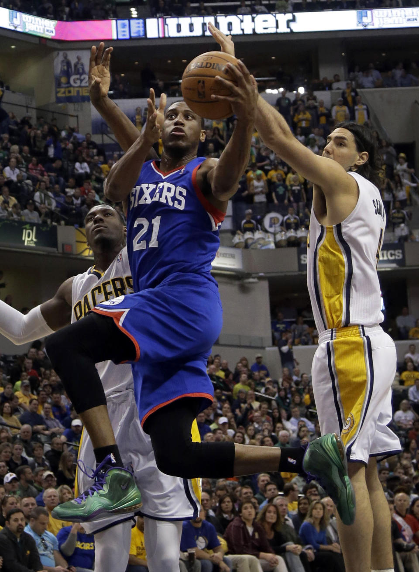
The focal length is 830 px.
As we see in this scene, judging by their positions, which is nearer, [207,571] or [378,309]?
[378,309]

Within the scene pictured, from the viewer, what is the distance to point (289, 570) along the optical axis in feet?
32.9

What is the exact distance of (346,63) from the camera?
32781 mm

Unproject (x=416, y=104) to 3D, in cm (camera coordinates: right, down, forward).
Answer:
(752, -661, 2997)

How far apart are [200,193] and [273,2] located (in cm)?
2969

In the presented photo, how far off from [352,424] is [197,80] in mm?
2000

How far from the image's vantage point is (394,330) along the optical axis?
89.4 ft

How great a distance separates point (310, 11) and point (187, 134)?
28.6m

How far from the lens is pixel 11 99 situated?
89.9ft

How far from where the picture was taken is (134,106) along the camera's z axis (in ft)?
91.5

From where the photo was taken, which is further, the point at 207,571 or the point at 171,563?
the point at 207,571

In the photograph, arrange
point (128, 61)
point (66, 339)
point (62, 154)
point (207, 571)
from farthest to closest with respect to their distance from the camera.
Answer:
point (128, 61), point (62, 154), point (207, 571), point (66, 339)

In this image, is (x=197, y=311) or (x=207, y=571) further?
(x=207, y=571)

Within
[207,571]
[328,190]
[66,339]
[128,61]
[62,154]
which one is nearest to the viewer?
[66,339]

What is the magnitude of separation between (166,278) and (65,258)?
18.0m

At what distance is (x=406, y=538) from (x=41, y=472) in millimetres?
4890

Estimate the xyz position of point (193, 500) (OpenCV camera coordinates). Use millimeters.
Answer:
(-100, 1316, 5066)

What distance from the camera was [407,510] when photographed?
1161cm

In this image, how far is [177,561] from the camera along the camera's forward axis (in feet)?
16.1

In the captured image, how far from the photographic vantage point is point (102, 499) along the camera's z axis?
3.80 m

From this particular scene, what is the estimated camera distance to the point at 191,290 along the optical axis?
4250mm

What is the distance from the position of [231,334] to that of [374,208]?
1987 centimetres

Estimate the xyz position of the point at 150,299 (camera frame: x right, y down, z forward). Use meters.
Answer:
(-0.30, 0.07, 4.16)
